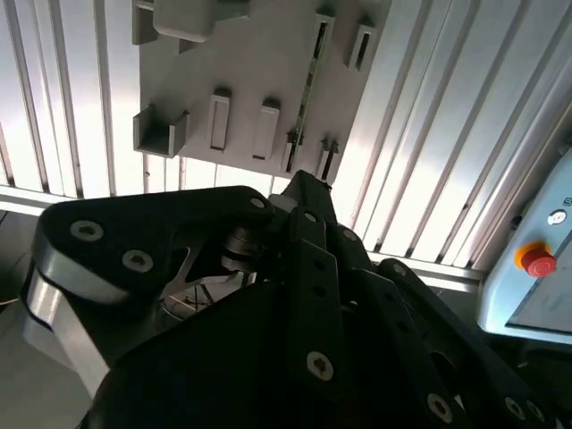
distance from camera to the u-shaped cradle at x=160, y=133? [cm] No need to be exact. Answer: 35 centimetres
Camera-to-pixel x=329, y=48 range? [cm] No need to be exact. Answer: 31 centimetres
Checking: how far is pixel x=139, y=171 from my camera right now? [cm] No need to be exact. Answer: 39 centimetres
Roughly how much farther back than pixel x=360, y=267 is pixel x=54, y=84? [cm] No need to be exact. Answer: 23 centimetres
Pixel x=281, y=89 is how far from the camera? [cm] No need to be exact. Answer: 33 centimetres
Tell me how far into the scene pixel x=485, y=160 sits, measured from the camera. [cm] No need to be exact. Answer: 36 centimetres
